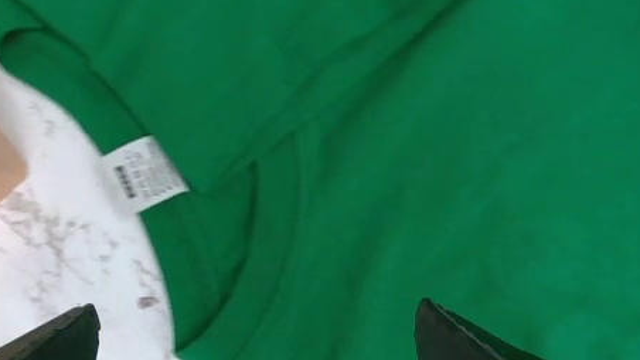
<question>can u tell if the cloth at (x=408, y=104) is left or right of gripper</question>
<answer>right</answer>
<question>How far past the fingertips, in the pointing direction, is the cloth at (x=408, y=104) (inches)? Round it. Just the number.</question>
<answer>5</answer>
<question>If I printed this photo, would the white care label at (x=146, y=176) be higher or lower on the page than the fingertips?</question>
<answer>higher</answer>
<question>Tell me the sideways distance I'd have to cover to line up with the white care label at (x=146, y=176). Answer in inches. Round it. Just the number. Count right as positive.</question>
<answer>-2</answer>
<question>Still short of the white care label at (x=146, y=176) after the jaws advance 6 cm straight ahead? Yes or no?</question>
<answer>yes</answer>
